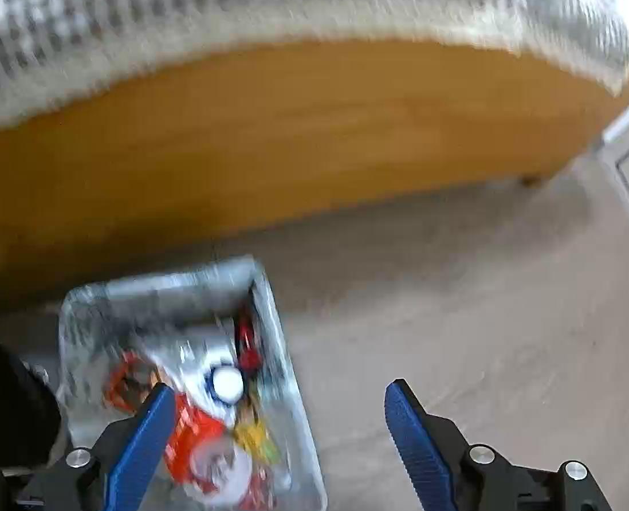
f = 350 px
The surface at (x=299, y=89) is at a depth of 249 millimeters.
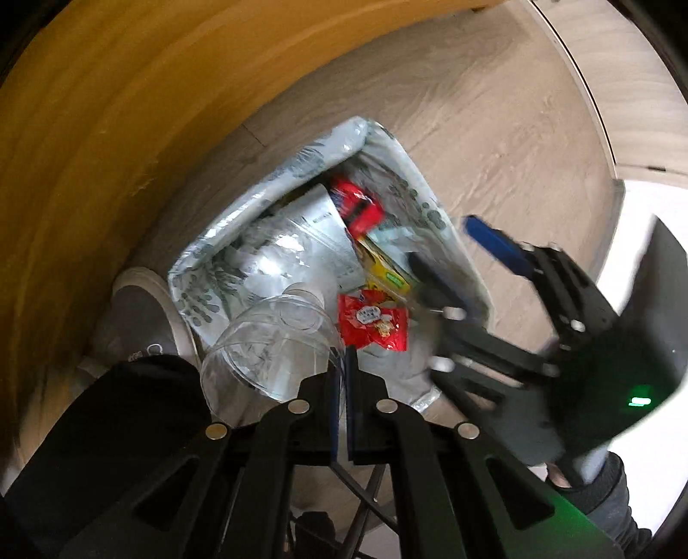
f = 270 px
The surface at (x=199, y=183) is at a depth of 305 millimeters.
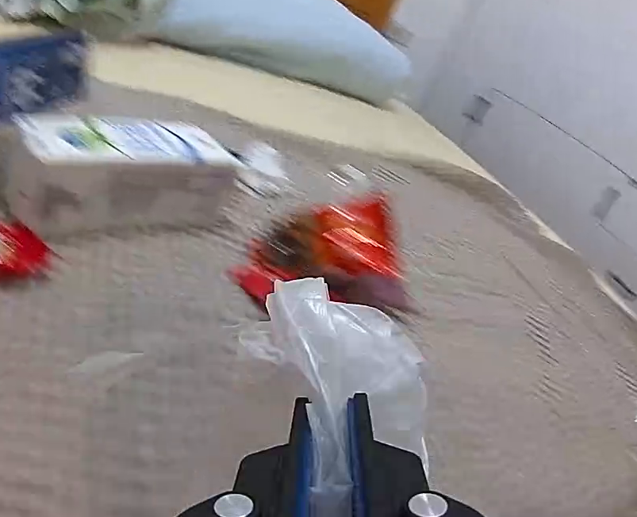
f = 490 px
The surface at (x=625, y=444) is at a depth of 436 millimeters.
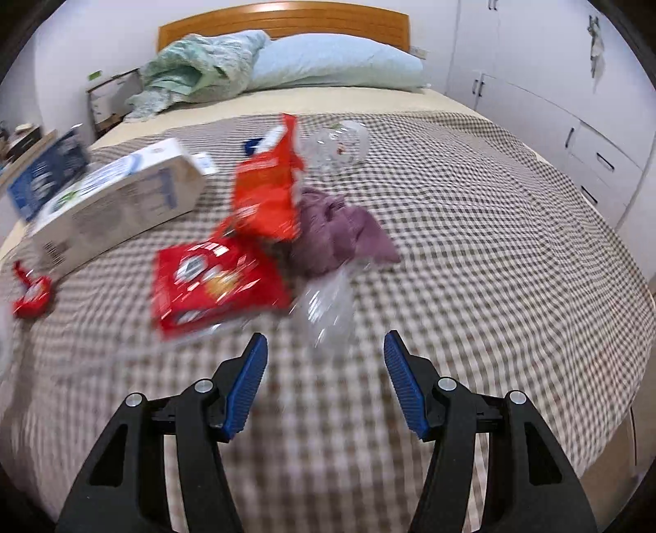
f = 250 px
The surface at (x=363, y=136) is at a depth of 309 millimeters.
